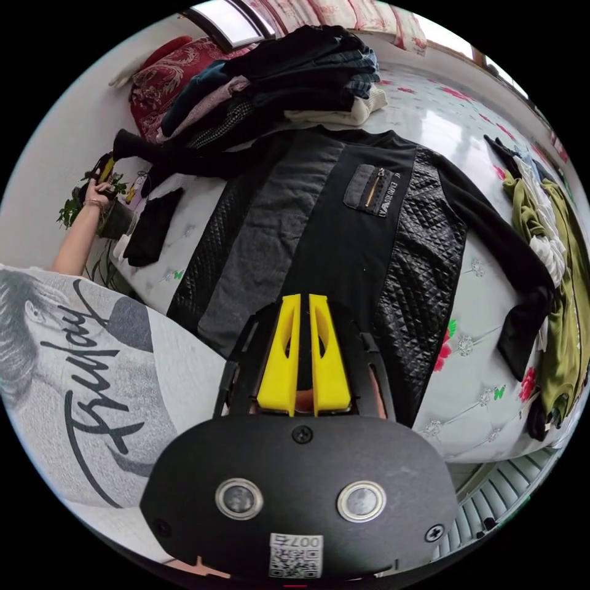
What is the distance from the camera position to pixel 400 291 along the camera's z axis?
27.7 cm

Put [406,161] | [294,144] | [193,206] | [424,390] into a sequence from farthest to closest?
[193,206]
[294,144]
[406,161]
[424,390]

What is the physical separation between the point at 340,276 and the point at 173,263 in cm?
53.8

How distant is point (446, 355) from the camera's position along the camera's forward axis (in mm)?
242

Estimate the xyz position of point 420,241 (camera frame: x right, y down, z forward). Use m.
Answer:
(0.237, -0.111, 0.267)

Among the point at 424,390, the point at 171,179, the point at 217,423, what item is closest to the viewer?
the point at 217,423

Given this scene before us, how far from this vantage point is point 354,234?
0.318 m

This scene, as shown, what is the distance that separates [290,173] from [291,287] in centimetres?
31.0

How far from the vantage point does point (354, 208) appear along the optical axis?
32.4 cm

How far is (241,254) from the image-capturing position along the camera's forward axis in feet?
1.287

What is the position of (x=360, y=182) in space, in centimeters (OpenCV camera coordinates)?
(14.9, -26.9, 32.7)

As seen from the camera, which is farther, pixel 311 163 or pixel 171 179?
pixel 171 179

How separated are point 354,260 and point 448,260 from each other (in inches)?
7.46

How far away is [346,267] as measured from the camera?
0.315 meters

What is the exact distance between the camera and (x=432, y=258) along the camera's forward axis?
25.6 cm

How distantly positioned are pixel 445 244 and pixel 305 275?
11.54 inches

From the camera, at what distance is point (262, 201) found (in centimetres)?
39.4

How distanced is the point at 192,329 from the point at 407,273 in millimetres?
505

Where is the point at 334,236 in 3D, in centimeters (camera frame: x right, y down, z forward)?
(7.7, -12.8, 33.0)

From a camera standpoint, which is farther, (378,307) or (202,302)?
(202,302)

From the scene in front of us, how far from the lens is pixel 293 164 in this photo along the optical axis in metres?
0.386

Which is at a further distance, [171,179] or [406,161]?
[171,179]

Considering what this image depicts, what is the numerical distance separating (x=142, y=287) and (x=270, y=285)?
1.994 feet
